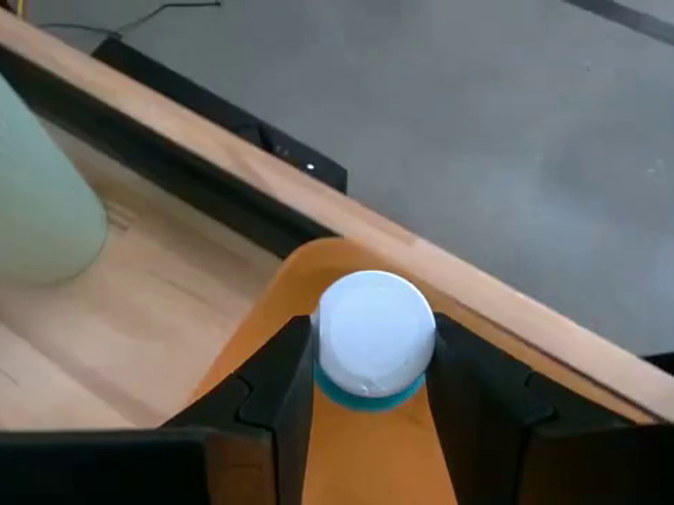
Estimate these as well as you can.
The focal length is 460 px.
Operator: What is the direct line distance between the point at 214,246 and the white cap @ 375,330?
[1] 0.471 m
[2] 0.147 m
[3] 0.263 m
Robot: 2
Operator: What depth would a depth sensor at the camera report for the point at 273,263?
[1] 0.219 m
[2] 0.057 m
[3] 0.029 m
[4] 0.112 m
Robot: 1
Operator: What is the true 3D distance from the point at 273,263 to the point at 117,132?
[1] 0.101 m
[2] 0.199 m
[3] 0.392 m
Robot: 1
Operator: Going by depth from the camera, is the point at 417,194 the nearer one relative to the white cap @ 375,330?
[1] Yes
[2] No
Robot: 2
Operator: distance from camera to the point at 492,96?
[1] 0.446 m
[2] 1.883 m
[3] 0.721 m
[4] 1.166 m
Robot: 4
Operator: Which is nearer to the camera, would you say: the point at 358,126 or the point at 214,246?
[1] the point at 214,246
[2] the point at 358,126
Robot: 1
